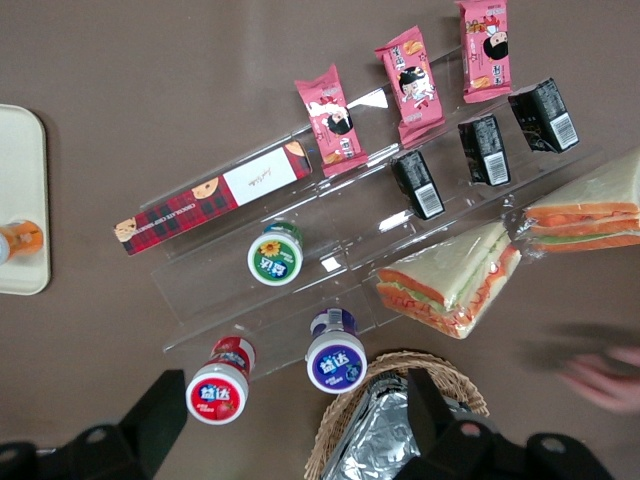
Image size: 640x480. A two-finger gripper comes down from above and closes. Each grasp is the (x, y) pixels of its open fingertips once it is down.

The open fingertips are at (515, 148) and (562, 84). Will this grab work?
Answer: Yes

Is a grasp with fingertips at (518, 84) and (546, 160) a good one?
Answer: Yes

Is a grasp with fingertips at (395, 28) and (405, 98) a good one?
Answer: No

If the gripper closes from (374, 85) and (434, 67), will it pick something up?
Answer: Yes

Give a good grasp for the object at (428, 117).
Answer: [[380, 99], [434, 73]]

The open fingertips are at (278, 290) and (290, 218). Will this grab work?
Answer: Yes

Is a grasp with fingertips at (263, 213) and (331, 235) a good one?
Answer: No

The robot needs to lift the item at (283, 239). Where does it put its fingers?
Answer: [[244, 240], [310, 267]]

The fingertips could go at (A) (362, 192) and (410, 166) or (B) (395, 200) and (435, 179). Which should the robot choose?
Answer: B

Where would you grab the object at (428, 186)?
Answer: [[392, 195], [434, 174]]

